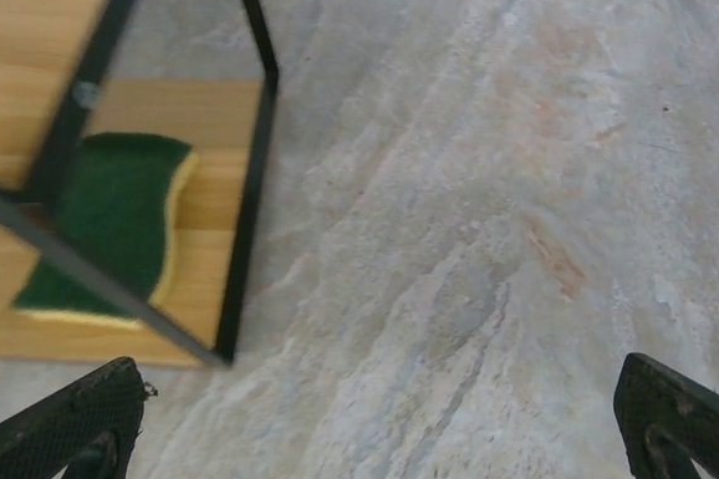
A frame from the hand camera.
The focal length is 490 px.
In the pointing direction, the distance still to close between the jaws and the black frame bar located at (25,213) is 0.026 m.
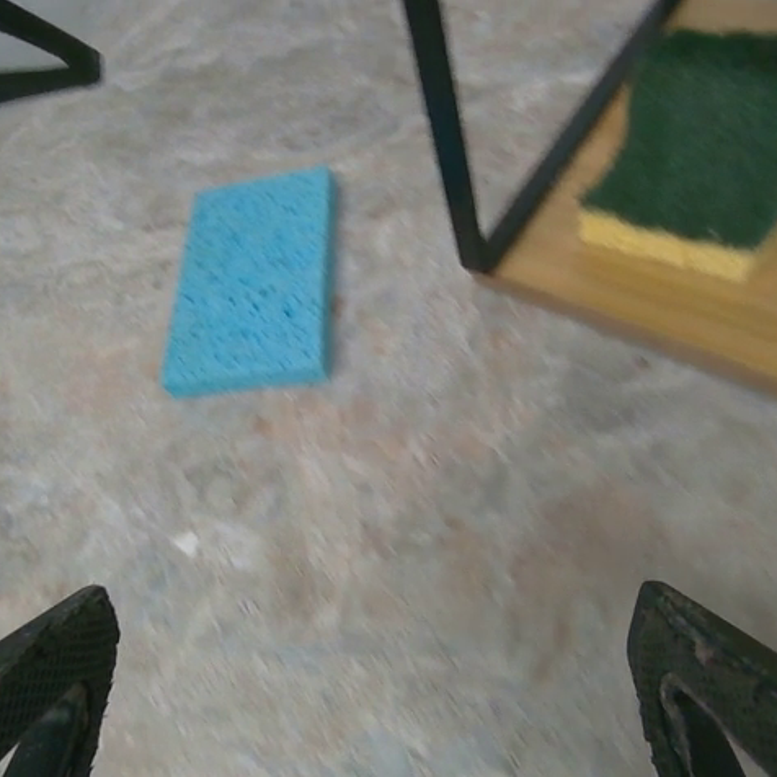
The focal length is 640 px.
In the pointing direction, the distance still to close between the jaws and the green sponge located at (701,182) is 0.168 m.
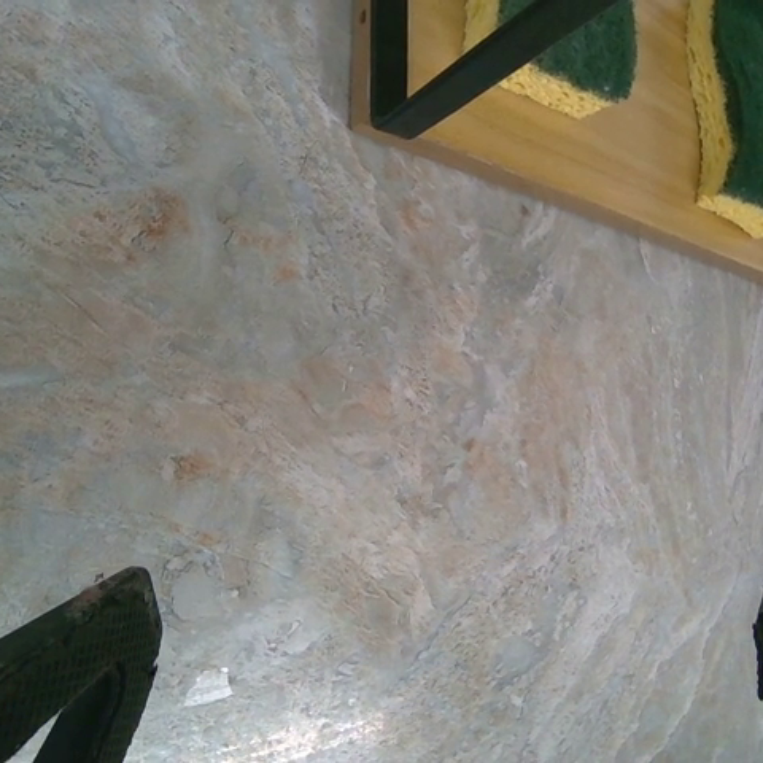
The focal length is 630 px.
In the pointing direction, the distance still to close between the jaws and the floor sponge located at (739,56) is 0.261 m.
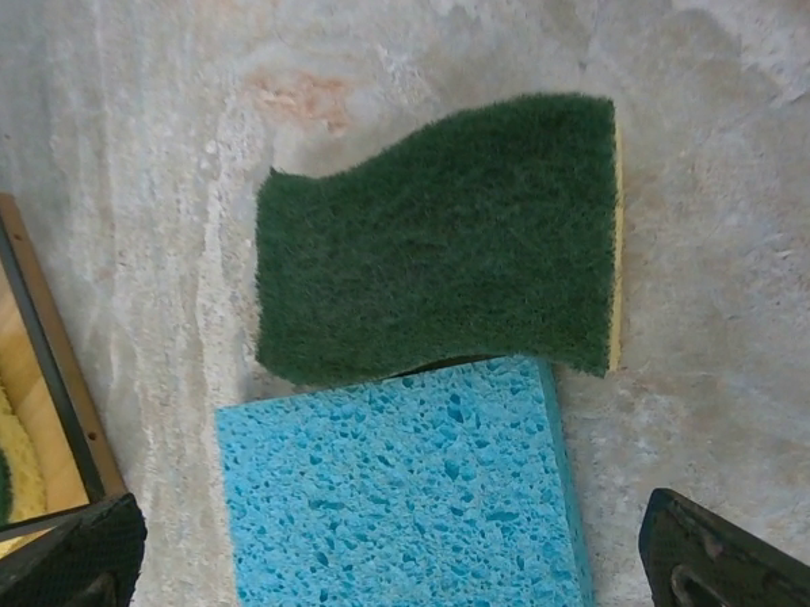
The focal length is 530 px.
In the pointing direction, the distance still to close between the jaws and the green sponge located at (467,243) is 0.064 m.
